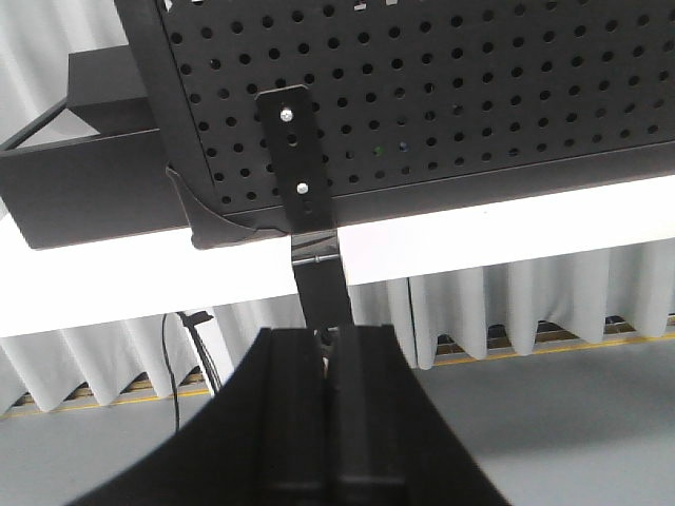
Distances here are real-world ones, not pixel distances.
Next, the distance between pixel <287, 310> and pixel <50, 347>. 0.63 m
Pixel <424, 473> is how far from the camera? 0.07 m
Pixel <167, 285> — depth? 0.34 m
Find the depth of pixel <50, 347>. 1.36 m
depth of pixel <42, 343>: 1.34 m
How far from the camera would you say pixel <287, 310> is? 1.30 m
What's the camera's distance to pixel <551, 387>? 1.24 m
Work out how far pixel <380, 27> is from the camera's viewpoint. 0.28 m
